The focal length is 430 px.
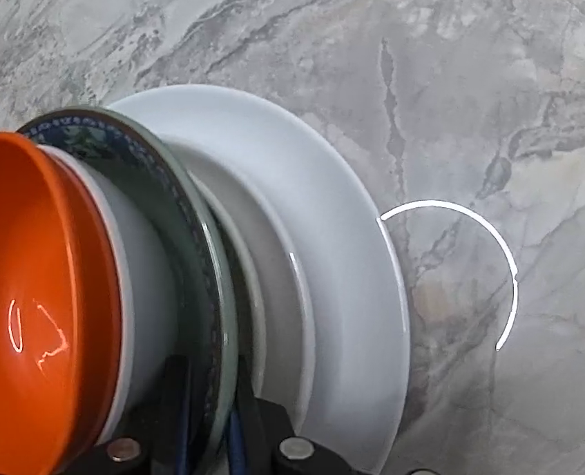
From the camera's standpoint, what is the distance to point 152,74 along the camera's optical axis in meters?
0.21

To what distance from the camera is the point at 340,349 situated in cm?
12.6

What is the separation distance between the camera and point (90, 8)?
0.24m

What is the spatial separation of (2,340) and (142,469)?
0.10 metres

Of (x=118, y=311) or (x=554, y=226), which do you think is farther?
(x=554, y=226)

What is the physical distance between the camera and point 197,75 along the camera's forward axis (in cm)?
19.5

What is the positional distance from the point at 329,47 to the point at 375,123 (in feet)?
0.14

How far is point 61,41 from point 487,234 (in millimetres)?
290

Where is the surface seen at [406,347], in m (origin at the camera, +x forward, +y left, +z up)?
(0.118, -0.034, -0.031)

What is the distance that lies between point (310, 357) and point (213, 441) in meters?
0.04

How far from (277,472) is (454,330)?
0.09m

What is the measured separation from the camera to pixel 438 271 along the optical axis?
0.470ft

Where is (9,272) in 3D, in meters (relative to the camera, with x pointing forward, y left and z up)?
(0.134, 0.106, -0.013)

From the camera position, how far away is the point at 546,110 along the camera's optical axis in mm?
137

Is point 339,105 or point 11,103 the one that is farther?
point 11,103

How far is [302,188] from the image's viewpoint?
13.9 cm

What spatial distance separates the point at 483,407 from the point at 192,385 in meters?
0.10

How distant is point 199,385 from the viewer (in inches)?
4.18

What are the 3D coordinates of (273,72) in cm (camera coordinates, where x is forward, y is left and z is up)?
(18.0, 0.6, 7.4)

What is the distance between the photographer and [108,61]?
222mm

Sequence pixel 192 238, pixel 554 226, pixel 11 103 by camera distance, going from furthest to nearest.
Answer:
pixel 11 103 > pixel 554 226 > pixel 192 238

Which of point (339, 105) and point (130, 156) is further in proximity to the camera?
point (339, 105)

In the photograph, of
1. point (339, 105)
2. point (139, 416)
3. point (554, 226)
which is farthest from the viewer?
point (339, 105)
